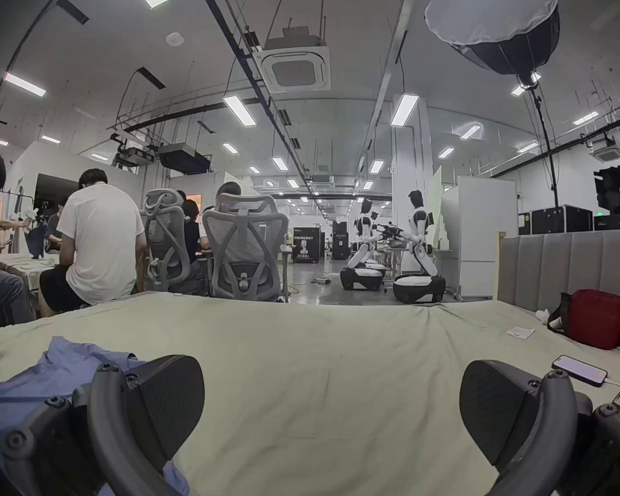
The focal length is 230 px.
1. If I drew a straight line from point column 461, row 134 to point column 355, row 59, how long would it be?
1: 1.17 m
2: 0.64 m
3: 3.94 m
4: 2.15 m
3
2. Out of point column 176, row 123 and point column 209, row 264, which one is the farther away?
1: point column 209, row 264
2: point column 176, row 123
2
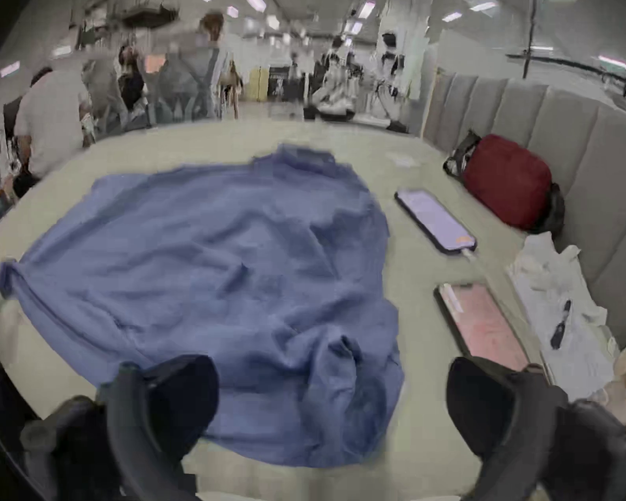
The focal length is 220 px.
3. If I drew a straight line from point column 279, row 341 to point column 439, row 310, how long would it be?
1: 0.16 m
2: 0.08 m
1
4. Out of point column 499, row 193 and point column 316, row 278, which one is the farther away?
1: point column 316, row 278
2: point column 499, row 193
2
